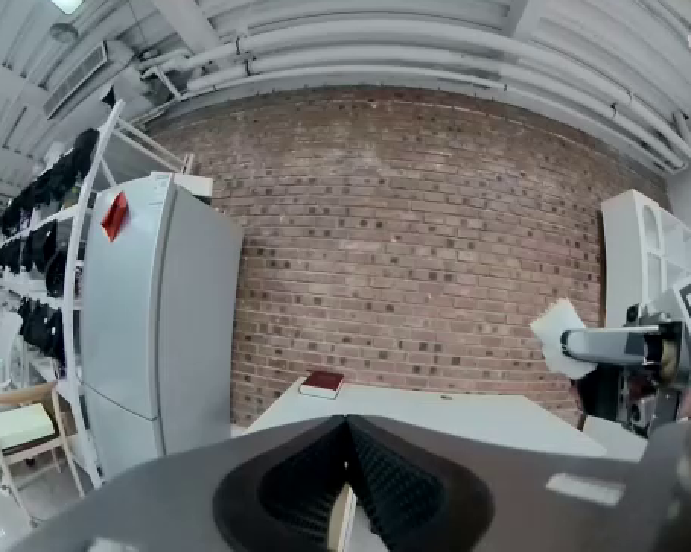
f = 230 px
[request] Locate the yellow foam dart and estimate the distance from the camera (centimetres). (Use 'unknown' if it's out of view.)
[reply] unknown
[request] How do the red book and the surface at (244, 374) compare, which is closer to the camera? Reply in plain English. (Use 'unknown' if it's out of view.)
[reply] I'd say the red book.
[request] From this vantage point, how far off is the surface at (292, 297)? Measure in centimetres. Reply in plain English.
[reply] Around 118.1 cm.
